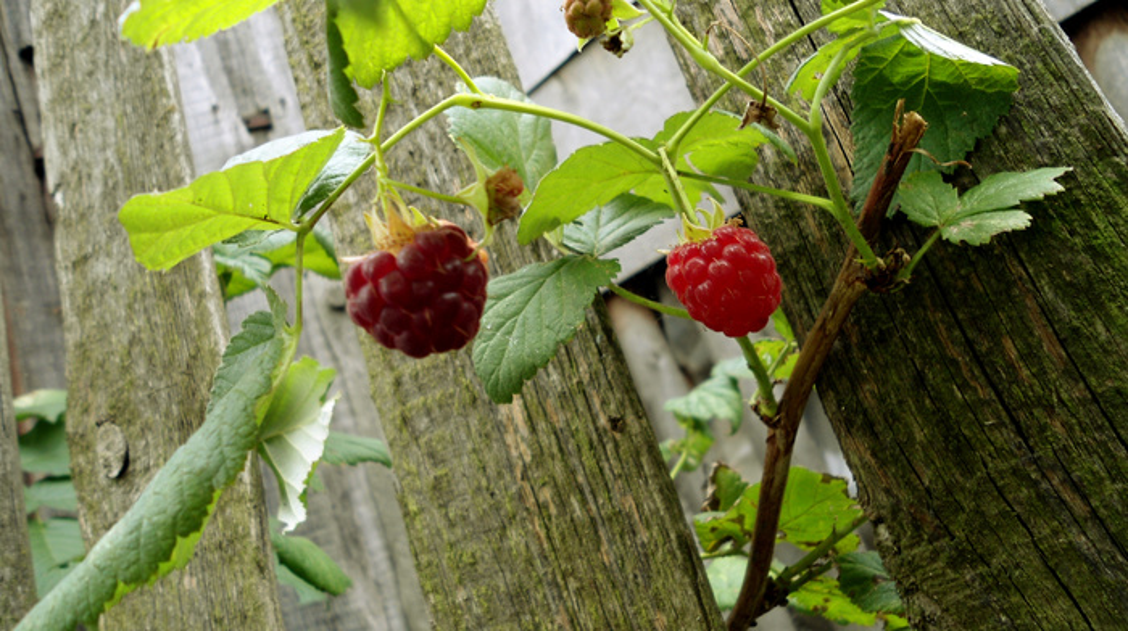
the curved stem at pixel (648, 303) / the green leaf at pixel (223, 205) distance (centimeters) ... 7.6
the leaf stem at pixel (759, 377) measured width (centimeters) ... 0.2
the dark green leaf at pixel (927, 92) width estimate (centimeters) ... 2.7
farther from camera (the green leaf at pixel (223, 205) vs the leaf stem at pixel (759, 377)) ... leaf stem
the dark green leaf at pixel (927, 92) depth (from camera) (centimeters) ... 18.1
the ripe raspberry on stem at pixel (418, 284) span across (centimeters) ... 1.9
